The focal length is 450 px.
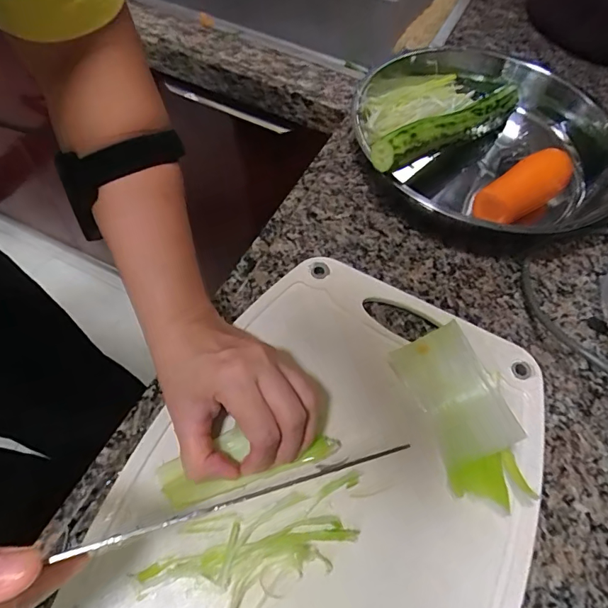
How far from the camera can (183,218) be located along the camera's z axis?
1.110ft

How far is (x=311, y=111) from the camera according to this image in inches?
21.72

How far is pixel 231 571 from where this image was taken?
276 mm

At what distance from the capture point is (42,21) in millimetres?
272

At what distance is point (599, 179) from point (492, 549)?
0.399 m

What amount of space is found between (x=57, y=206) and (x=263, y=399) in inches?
54.35

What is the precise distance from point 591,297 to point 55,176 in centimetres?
145.0

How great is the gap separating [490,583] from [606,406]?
0.576ft

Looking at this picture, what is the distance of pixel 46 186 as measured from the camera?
1.381m

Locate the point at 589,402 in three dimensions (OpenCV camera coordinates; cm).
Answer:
(22.8, 7.9, 36.2)

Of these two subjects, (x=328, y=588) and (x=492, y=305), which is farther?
(x=492, y=305)

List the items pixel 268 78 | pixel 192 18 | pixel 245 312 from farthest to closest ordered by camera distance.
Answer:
pixel 192 18
pixel 268 78
pixel 245 312

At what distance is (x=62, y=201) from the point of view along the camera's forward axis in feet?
4.566

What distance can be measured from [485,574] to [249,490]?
6.21 inches

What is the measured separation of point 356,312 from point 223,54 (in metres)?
0.411

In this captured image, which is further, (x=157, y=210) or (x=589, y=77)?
(x=589, y=77)

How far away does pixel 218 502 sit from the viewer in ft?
0.973

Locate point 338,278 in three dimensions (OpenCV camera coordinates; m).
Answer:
(0.031, -0.023, 0.402)

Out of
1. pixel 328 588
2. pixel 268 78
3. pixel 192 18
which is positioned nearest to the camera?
pixel 328 588

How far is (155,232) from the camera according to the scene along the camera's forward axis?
0.326m

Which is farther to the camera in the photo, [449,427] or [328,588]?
[449,427]

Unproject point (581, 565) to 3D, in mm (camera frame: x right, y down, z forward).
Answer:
(184, 173, 300)

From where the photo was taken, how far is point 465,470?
1.002ft
